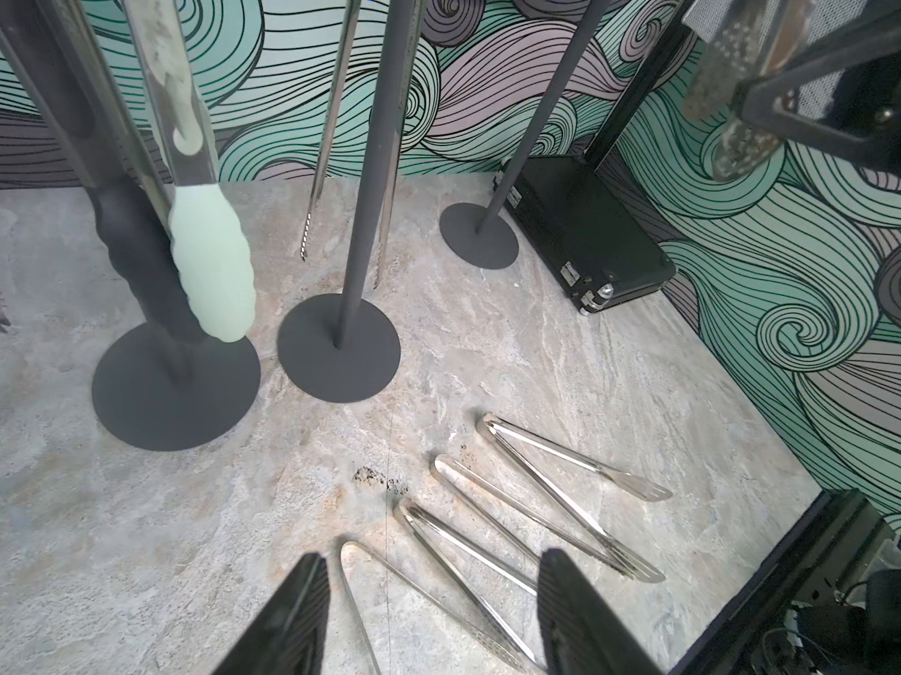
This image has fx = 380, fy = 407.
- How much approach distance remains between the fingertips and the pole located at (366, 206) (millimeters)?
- 241 millimeters
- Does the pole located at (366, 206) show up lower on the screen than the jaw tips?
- no
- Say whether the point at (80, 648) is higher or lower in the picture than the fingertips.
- lower
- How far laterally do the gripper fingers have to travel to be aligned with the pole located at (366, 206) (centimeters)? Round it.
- left 5 centimeters
